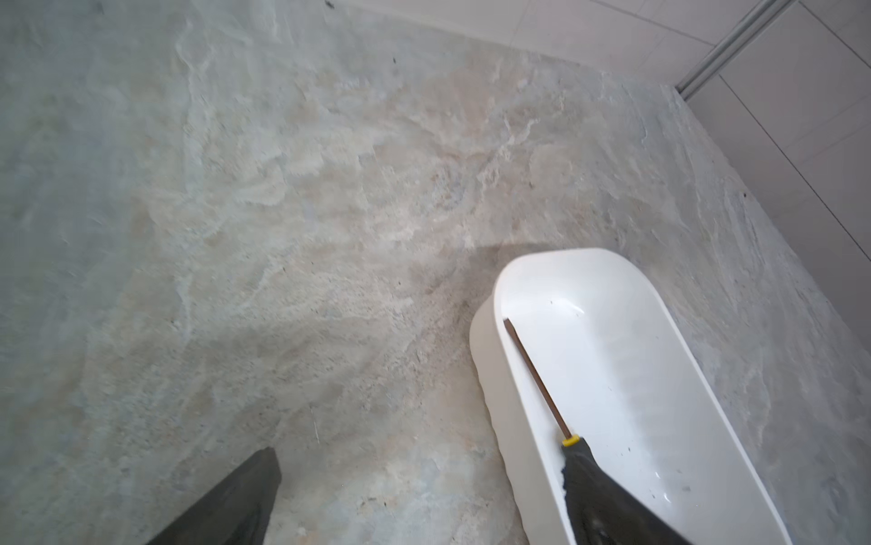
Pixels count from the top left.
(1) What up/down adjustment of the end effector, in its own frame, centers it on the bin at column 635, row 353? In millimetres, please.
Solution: Move the gripper 87 millimetres down.
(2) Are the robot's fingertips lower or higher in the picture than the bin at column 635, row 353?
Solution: In the picture, the robot's fingertips appear lower than the bin at column 635, row 353.
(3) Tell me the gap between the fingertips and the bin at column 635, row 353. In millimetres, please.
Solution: It measures 245 millimetres.
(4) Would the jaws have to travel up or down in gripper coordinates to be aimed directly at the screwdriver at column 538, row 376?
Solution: It's down.
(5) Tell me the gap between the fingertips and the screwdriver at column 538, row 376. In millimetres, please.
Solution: It measures 174 millimetres.
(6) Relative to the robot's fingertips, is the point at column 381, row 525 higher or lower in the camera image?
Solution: The point at column 381, row 525 is lower in the camera image.
